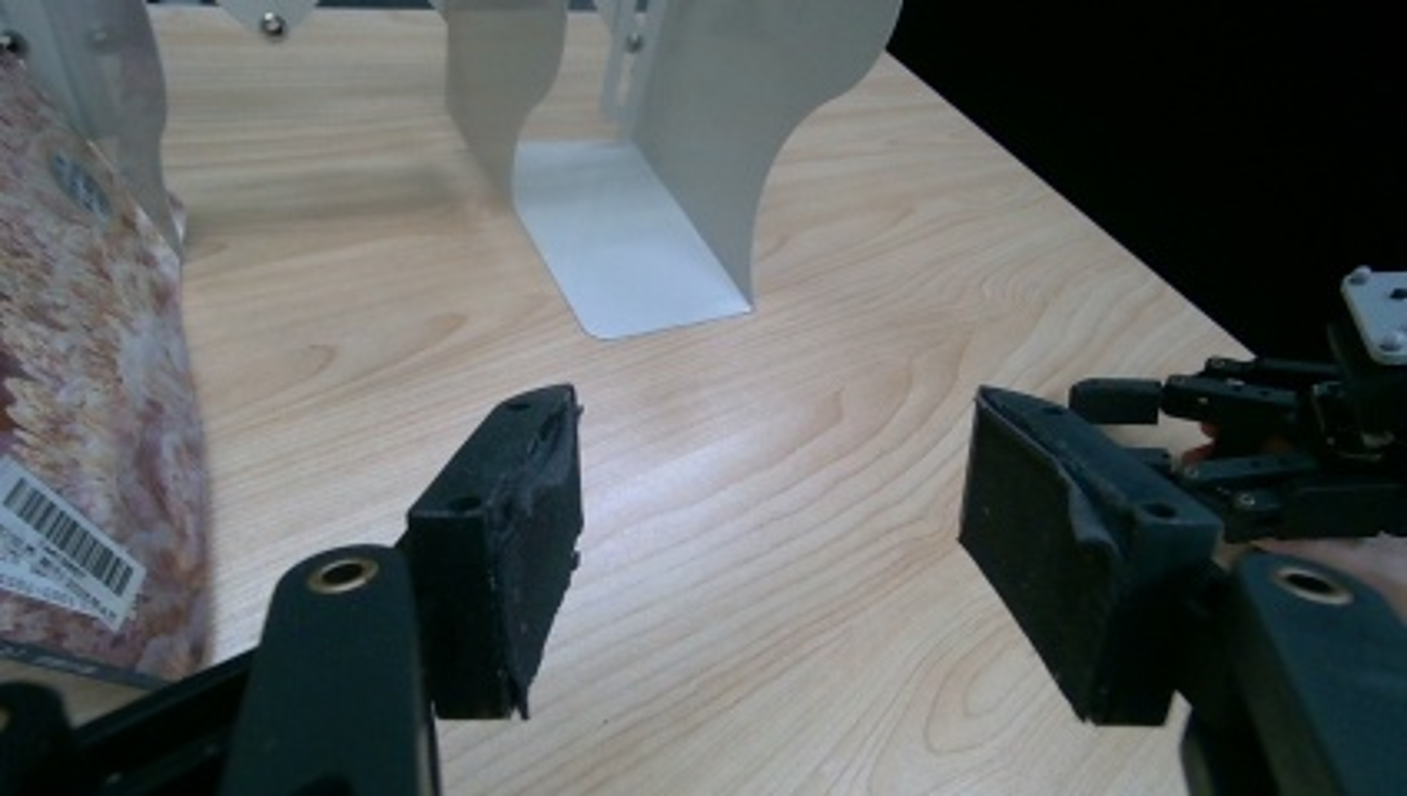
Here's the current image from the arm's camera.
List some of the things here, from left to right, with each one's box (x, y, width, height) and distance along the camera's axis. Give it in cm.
- brown food package: [0, 53, 209, 634], 17.1 cm
- white metal bracket: [0, 0, 183, 252], 22.7 cm
- white metal bracket: [441, 0, 458, 338], 35.7 cm

